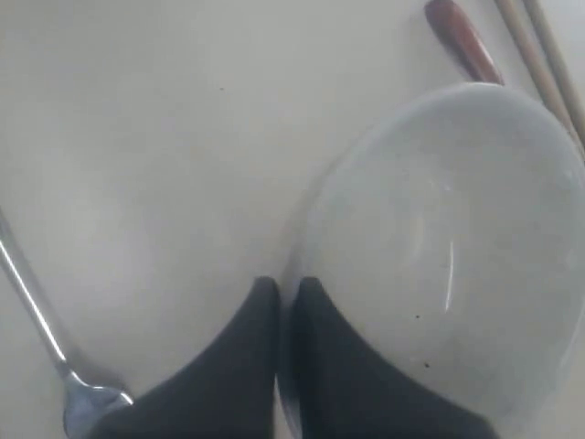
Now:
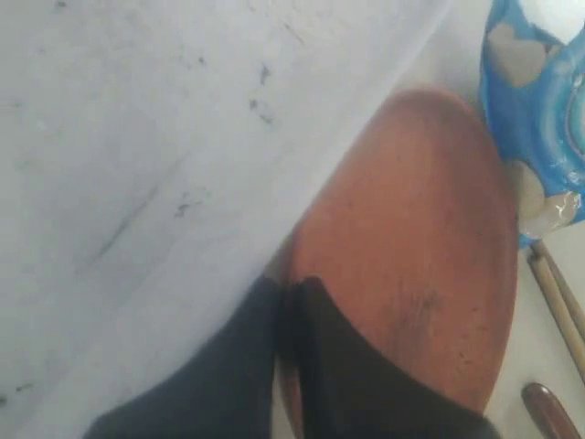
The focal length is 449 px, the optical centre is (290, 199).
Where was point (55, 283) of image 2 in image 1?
out of view
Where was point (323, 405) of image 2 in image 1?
on the gripper
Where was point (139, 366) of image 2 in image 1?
out of view
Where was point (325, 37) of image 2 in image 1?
out of view
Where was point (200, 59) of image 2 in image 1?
out of view
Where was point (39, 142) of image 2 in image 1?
out of view
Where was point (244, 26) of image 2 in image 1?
out of view
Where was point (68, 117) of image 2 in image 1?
out of view
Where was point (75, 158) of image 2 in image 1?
out of view
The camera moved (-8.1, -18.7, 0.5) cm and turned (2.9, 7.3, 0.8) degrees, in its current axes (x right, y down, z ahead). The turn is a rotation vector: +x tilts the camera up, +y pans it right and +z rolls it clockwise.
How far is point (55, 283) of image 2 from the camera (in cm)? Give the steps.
In image 1: out of view, so can't triangulate
Depth by eye ≈ 15.7 cm
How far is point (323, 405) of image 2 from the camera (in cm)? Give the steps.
In image 1: it moves with the camera, so can't triangulate
Depth by eye ≈ 6.1 cm
